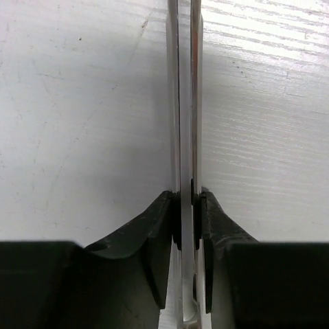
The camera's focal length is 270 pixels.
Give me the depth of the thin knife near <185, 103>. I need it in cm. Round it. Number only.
13
